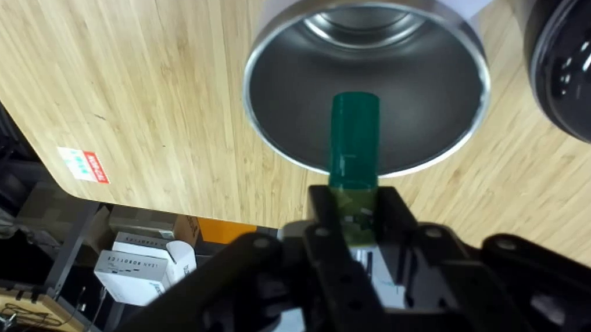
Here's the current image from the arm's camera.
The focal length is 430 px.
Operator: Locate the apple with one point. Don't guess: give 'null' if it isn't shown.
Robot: null
